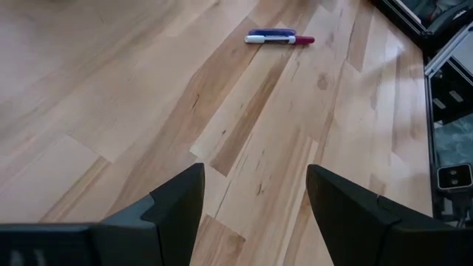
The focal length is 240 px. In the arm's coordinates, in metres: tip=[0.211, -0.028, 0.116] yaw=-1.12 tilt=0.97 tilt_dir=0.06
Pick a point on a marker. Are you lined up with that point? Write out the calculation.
Marker: at (252, 39)
Where the gripper would land if lowered vertically: (181, 219)
Error right in the image ~ 0.064 m
Error up in the image ~ 0.238 m
Image right, in the arm's axes = (cos(yaw), sin(yaw)) = (cos(-1.12), sin(-1.12)) = (0.436, -0.900)
Image up, in the arm's axes = (-sin(yaw), cos(yaw)) = (0.900, 0.436)
Move = error right * image right + error up * image up = 0.064 * (0.436, -0.900) + 0.238 * (0.900, 0.436) = (0.242, 0.046) m
New position = tip + move = (0.211, -0.028) + (0.242, 0.046) = (0.453, 0.018) m
Distance to move = sqrt(0.242**2 + 0.046**2) = 0.246 m
Lined up (within 0.02 m)? 0.246 >= 0.02, so no
